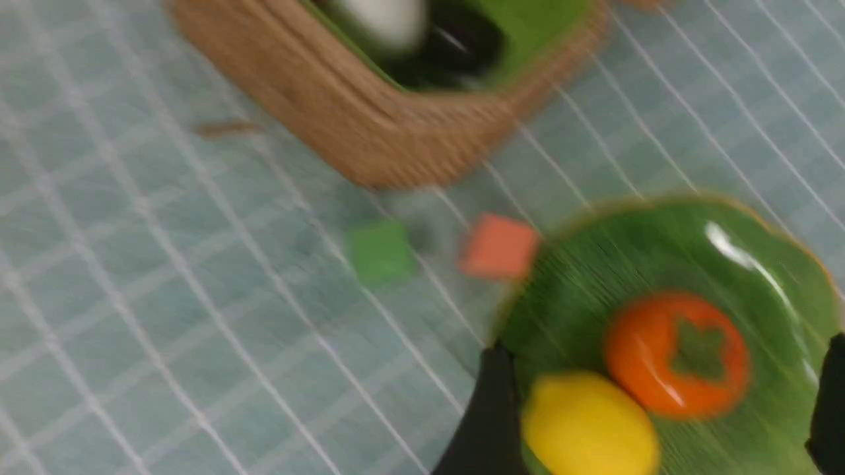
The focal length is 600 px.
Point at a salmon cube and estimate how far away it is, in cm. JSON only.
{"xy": [500, 246], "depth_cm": 37.9}
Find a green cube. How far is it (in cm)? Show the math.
Location: (380, 251)
Endpoints: (348, 260), (411, 246)
Size in pixels = √((411 - 348)² + (260 - 246)²) = 65 px
Real size ≈ 4.0 cm
Distance from the camera = focal length · real size / size in pixels = 600 · 4.0 / 65 = 36.9 cm
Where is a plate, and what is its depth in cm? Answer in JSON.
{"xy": [758, 264], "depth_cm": 41.3}
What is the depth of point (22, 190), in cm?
38.2
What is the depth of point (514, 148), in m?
0.444
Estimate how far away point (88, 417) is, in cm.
35.3
